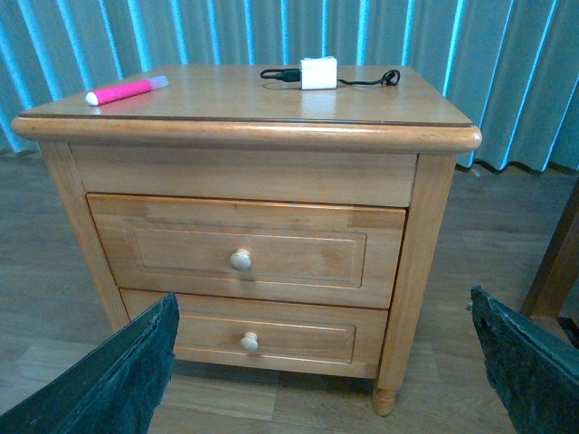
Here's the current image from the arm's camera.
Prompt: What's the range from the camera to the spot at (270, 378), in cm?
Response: 66.6 cm

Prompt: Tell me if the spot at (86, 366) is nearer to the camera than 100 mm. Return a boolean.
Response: true

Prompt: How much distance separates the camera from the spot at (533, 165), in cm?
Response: 139.5 cm

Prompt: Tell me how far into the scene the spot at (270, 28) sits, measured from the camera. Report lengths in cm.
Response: 131.4 cm

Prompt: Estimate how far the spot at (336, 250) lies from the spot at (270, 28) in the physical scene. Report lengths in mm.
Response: 1166 mm

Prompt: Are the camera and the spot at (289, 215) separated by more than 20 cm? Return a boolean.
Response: true

